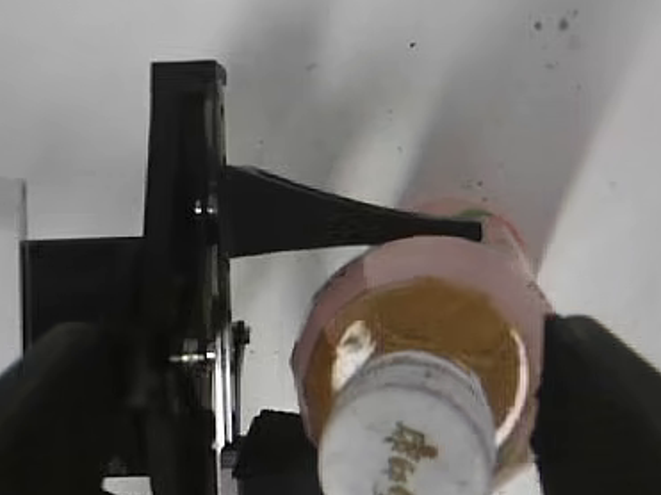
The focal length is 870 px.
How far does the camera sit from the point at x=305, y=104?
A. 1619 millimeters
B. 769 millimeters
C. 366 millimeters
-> C
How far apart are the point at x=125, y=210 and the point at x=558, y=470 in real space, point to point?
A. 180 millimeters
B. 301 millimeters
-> B
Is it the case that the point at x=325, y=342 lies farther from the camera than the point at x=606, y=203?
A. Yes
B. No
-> B
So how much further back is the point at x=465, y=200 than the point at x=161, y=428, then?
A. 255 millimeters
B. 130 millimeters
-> B
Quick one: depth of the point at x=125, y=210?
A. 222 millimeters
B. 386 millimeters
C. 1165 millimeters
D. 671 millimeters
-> B
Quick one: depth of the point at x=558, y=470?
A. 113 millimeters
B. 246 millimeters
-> A
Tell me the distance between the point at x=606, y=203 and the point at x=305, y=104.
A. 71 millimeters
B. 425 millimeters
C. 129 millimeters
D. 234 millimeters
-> C
